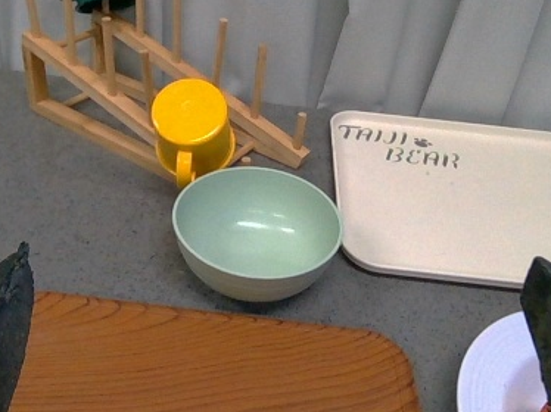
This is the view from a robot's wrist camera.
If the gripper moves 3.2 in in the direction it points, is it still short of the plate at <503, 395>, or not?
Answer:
Yes.
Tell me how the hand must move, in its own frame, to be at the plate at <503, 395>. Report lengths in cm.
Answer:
The hand-frame displacement from the fingertips to the plate at <503, 395> is 17.7 cm right, 25.5 cm down and 17.8 cm forward.
